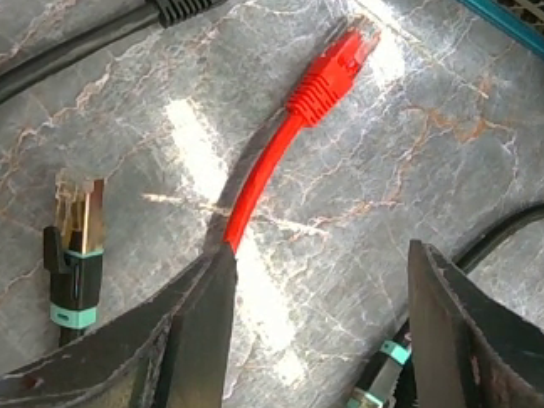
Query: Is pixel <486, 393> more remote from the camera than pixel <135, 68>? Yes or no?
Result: no
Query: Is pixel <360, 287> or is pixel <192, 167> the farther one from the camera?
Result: pixel <360, 287>
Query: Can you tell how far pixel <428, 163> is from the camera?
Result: roughly 25.0 cm
